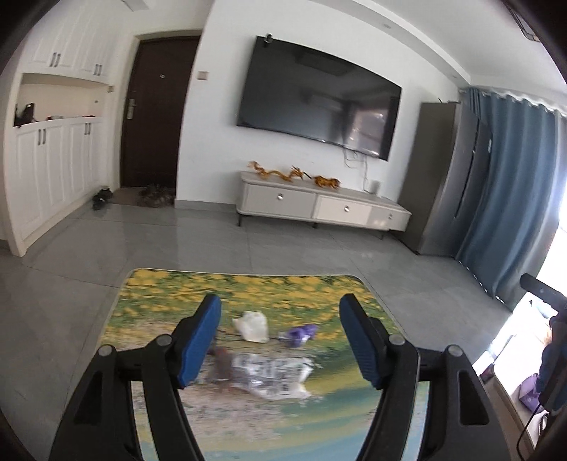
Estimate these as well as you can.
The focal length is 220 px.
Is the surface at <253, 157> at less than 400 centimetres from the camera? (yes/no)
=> yes
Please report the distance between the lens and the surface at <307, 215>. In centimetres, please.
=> 189.9 centimetres
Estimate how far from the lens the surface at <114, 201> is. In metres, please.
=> 1.799 metres
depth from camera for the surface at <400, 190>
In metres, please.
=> 2.306 metres
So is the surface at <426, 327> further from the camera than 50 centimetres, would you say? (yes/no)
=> yes
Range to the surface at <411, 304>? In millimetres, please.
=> 1263 millimetres
